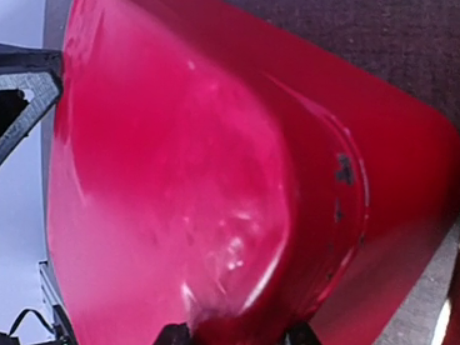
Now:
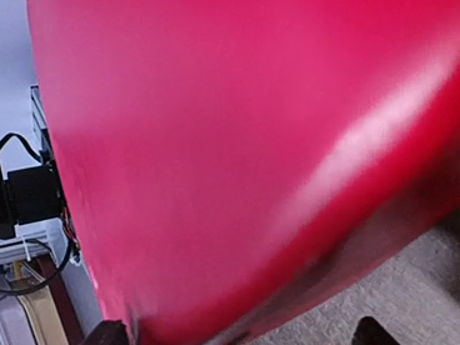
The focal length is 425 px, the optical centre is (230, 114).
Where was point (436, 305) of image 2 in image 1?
out of view
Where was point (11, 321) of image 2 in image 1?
out of view
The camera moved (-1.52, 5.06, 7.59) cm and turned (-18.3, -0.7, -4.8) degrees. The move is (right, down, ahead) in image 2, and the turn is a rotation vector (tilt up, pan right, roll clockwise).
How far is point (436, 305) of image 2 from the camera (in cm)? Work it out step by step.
In image 1: out of view, so can't triangulate
Estimated depth ≈ 10.0 cm
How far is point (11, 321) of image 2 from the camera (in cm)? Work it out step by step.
In image 1: out of view, so can't triangulate
Estimated depth ≈ 61.3 cm
